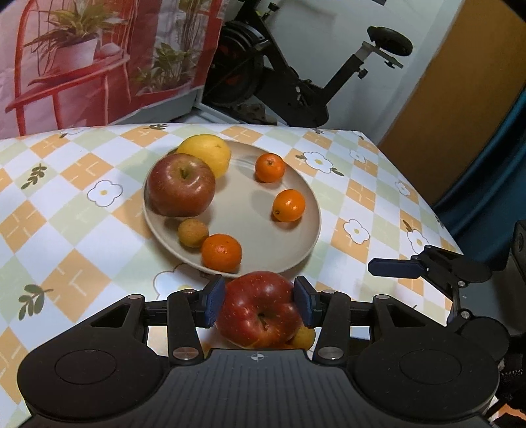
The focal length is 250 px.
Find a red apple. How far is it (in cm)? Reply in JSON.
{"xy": [179, 183], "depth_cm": 20.6}
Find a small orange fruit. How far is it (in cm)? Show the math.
Position in the image: (289, 204)
Edge pixels: (272, 205), (305, 205)
Span in the image = 305 - 272 = 33 px
Real span ≈ 3.7 cm
Distance from the camera = focal length * real span / span in the image = 250 * 3.7 / 33 = 28.0 cm
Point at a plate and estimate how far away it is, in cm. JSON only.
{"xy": [240, 210], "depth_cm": 27.5}
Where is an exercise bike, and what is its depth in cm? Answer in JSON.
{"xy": [238, 74], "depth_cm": 110.2}
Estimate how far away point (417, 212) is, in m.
0.404
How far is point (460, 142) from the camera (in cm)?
58.6
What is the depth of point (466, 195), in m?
0.658
